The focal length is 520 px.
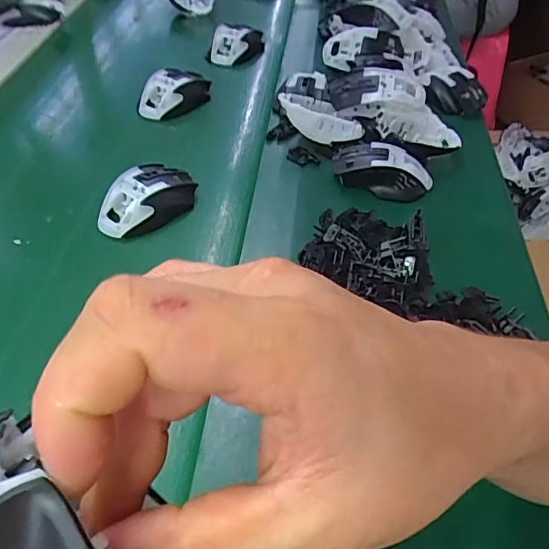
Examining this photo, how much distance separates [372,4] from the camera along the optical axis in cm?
70.5

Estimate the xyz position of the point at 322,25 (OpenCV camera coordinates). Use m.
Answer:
(0.073, -0.377, 0.791)

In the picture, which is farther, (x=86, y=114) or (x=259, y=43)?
(x=86, y=114)

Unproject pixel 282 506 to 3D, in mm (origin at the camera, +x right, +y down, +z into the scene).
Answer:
(2, 62, 139)

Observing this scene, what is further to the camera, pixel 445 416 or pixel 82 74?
pixel 82 74

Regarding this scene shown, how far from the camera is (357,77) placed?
641mm

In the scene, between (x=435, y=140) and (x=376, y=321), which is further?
(x=435, y=140)

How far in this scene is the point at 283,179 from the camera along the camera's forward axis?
60.0cm

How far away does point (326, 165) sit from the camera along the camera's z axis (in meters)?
0.604

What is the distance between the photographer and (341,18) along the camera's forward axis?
0.733 m

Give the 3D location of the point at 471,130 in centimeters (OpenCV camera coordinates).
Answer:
(25.4, -18.6, 67.5)

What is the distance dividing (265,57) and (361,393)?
0.726m

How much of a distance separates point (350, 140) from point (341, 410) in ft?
1.782

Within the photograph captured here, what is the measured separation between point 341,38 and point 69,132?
549 mm

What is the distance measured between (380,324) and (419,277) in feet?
1.170

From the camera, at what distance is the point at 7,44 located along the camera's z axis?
0.812 m

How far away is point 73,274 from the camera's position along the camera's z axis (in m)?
0.502

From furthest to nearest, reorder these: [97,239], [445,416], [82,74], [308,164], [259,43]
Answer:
1. [82,74]
2. [259,43]
3. [308,164]
4. [97,239]
5. [445,416]

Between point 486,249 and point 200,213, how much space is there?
32.0 cm

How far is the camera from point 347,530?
14.2cm

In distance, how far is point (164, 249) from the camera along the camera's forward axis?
0.529m

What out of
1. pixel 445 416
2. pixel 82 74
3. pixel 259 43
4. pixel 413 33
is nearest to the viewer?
pixel 445 416
